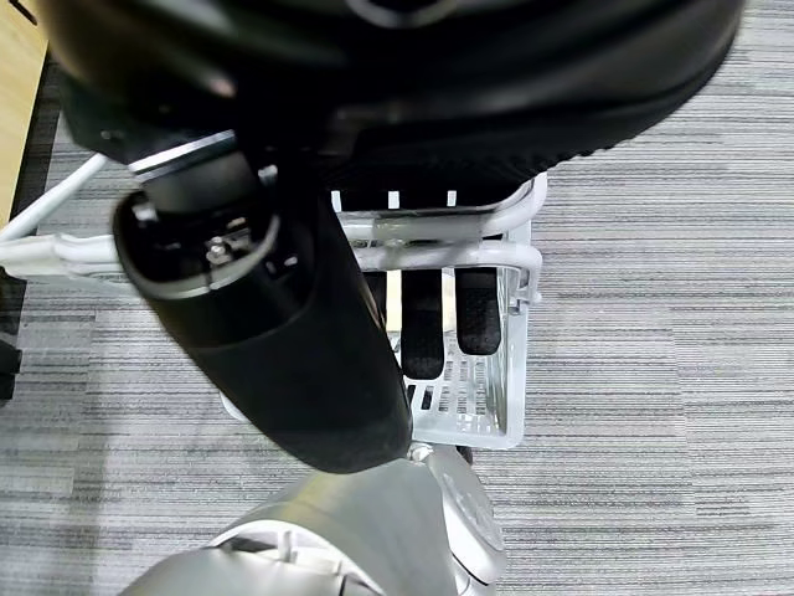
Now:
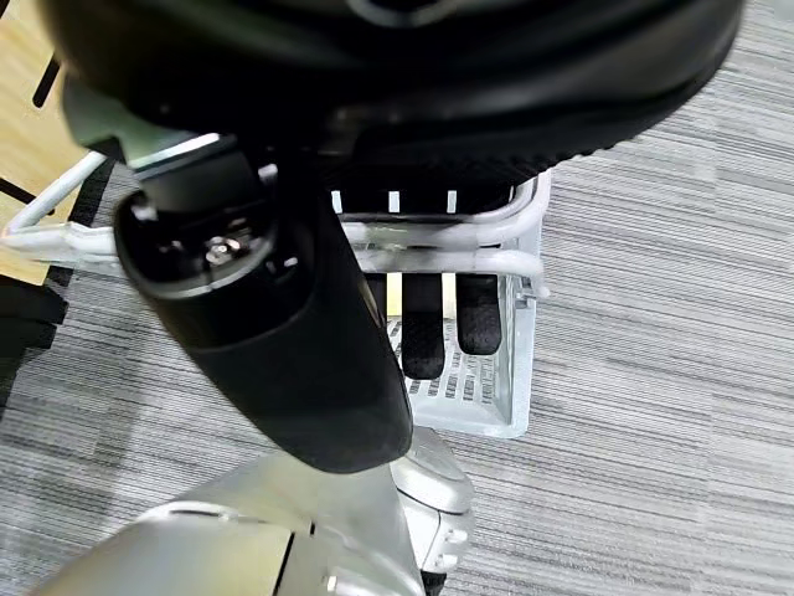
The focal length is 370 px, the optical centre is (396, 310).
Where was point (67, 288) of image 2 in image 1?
[18, 336]
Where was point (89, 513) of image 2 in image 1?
[80, 550]
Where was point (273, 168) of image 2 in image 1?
on the gripper
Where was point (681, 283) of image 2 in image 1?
[622, 206]
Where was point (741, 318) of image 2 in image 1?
[688, 227]
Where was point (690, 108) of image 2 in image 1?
hidden
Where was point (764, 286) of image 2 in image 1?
[707, 191]
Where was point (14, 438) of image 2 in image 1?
out of view
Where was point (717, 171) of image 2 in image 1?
hidden
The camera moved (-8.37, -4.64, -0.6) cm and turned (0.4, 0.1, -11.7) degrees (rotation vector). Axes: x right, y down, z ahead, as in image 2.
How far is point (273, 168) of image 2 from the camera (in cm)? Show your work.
In image 1: it moves with the camera, so can't triangulate
Estimated depth ≈ 5.1 cm
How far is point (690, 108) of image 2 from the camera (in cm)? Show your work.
In image 1: hidden, so can't triangulate
Estimated depth ≈ 73.2 cm
